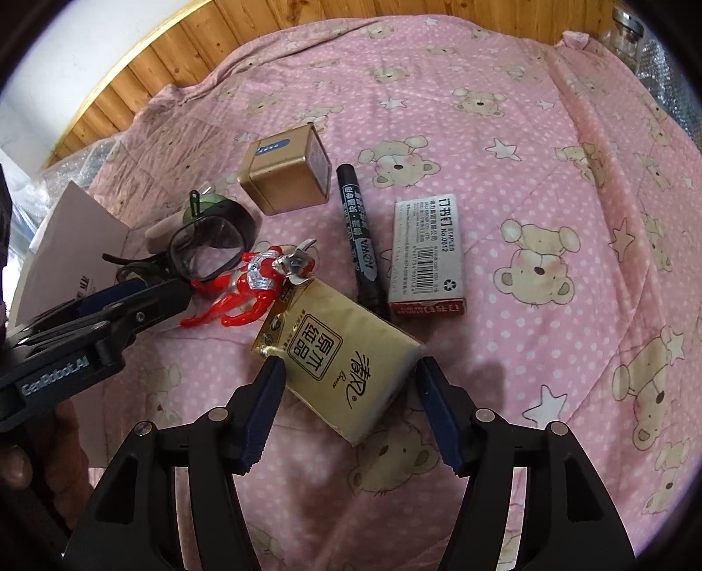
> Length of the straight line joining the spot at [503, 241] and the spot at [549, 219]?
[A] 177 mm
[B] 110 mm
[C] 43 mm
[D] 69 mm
[C] 43 mm
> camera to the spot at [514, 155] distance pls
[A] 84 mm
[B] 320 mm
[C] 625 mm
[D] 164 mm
[D] 164 mm
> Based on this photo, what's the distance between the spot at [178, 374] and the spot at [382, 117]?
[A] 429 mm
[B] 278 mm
[B] 278 mm
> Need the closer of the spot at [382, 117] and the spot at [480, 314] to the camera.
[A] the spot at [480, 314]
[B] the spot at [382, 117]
[A] the spot at [480, 314]
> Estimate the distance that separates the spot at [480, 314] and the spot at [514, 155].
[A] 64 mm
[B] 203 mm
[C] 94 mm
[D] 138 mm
[D] 138 mm
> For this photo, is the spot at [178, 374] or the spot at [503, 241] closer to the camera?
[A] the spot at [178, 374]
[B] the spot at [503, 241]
[B] the spot at [503, 241]
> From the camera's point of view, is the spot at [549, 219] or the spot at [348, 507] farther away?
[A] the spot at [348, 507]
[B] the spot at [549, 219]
[B] the spot at [549, 219]
